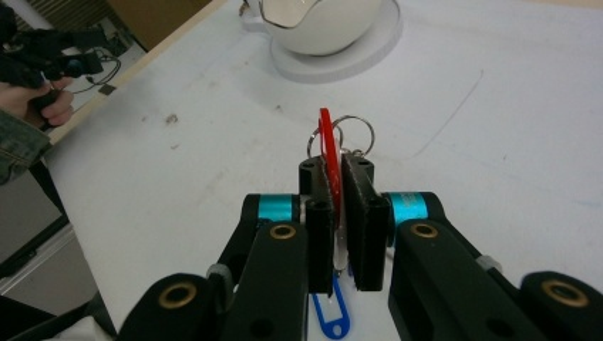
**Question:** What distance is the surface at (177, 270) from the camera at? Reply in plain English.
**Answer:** 27.7cm, roughly.

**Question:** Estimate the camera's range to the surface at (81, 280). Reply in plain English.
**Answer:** It's roughly 114.8cm from the lens.

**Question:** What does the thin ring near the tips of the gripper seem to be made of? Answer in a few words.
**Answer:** Shiny metal

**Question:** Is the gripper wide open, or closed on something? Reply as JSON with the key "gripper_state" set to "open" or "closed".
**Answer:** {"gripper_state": "closed"}

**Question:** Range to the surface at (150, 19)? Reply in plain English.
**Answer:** Roughly 162.5cm.

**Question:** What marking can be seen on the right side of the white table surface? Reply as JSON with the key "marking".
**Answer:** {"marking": "a thin scratch-like line"}

